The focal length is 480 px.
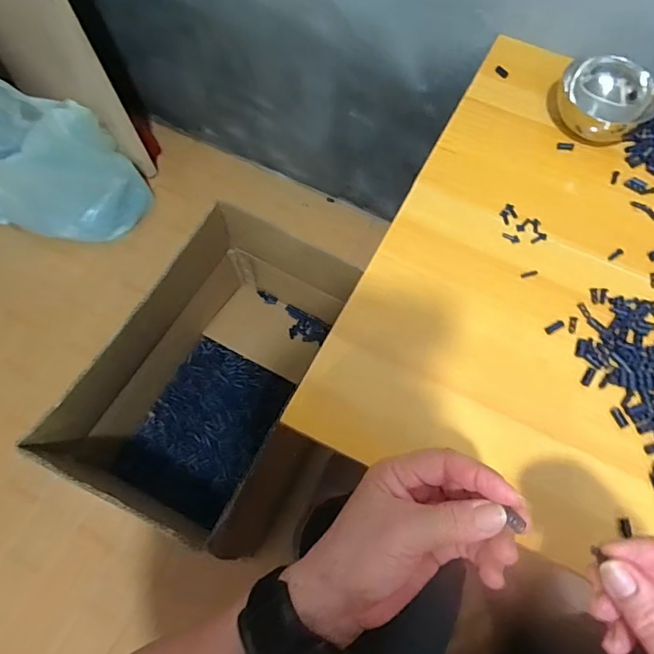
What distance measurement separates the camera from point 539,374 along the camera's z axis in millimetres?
440

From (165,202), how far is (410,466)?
1.004 meters

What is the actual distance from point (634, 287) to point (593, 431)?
0.531 ft

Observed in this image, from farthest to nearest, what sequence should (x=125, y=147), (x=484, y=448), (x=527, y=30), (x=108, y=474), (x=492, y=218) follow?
(x=125, y=147)
(x=108, y=474)
(x=527, y=30)
(x=492, y=218)
(x=484, y=448)

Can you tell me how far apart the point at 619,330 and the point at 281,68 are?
0.767 meters

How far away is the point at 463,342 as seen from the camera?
452 mm

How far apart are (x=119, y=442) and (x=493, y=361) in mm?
694

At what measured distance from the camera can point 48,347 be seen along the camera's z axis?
38.44 inches

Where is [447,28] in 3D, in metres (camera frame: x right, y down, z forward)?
(0.171, -0.419, 0.664)

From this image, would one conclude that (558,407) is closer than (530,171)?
Yes

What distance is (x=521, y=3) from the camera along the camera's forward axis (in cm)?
60.5

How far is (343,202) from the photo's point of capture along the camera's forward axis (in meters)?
1.126

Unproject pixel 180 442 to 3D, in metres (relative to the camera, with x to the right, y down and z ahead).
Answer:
(-0.258, 0.208, 0.892)

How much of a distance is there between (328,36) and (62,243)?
651 mm

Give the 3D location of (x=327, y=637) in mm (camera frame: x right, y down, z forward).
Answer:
(1, 184, 290)

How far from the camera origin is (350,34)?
769mm

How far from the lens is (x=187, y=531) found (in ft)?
2.769

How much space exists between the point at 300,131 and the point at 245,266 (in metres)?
0.332

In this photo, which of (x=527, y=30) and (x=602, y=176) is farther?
(x=527, y=30)

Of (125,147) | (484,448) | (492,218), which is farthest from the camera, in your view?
(125,147)

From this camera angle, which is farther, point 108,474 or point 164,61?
point 164,61

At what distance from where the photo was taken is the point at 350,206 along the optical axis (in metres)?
1.127

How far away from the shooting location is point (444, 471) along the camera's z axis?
11.54 inches
